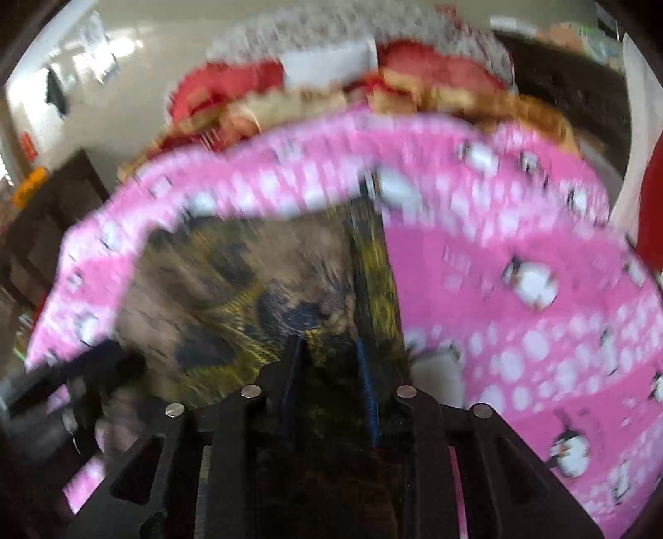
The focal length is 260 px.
The spot at [434, 228] lies at roughly 16.9 centimeters from the camera.
The camera sees the cloth seen at [249, 290] at a depth of 14.4 centimeters.
The direct distance between the cloth seen at [249, 290] and the spot at [481, 400] works out to 15.4 centimeters.
As for the spot at [359, 344] and the spot at [282, 273], the farther away is the spot at [282, 273].
